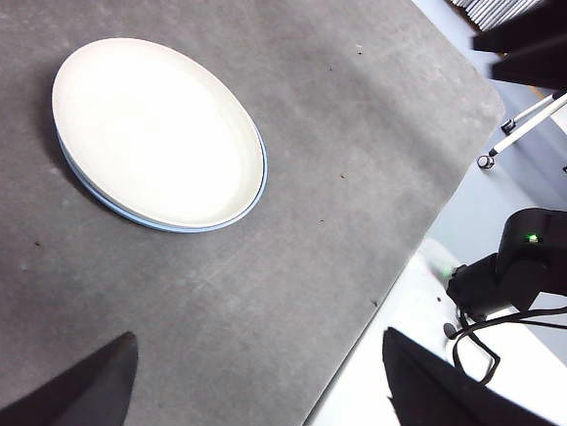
The camera depth at the white plate at (155, 132) is 17.3 in.
The real width of the white plate at (155, 132) is roughly 8.3 in.
Looking through the camera, the bench at (236, 295) is about 15.9 in away.
